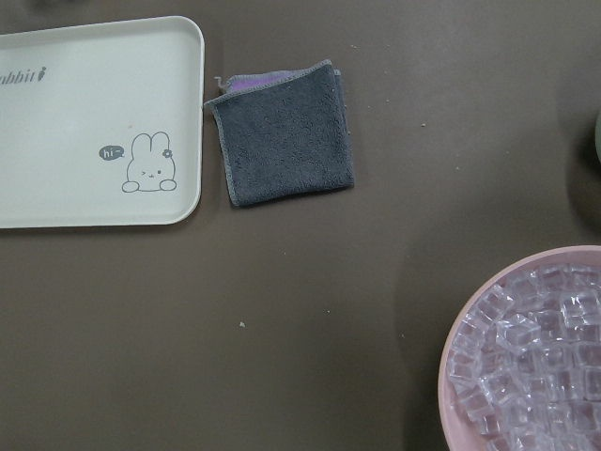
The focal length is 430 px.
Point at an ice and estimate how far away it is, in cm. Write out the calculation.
Pixel: (518, 333)
Edges: (498, 322), (535, 344)
Size in pixels = √((535 - 498)² + (344 - 322)²) = 43 px
True size ≈ 3.1 cm
Depth = focal length × true size / size in pixels = 430 × 3.1 / 43 = 31.0 cm
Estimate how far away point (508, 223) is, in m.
0.390
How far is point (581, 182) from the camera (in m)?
0.385
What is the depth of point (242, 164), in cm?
42.7
